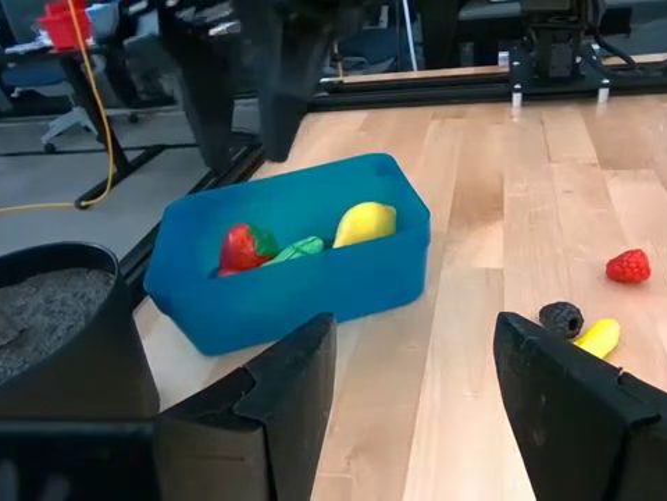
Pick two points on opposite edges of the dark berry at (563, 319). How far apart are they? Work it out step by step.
Real size ≈ 2.4 cm
Edge pixels: (543, 309), (581, 328)
Size in the image = sqrt((581 - 543)^2 + (328 - 309)^2) = 42 px
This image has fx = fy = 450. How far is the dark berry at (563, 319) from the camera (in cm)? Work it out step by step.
Depth = focal length * real size / size in the image = 450 * 2.4 / 42 = 25.7 cm
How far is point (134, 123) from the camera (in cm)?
360.1
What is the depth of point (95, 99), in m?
2.30
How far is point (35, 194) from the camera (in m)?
2.73
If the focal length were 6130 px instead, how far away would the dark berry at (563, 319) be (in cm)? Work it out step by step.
Depth = focal length * real size / size in the image = 6130 * 2.4 / 42 = 350.3 cm
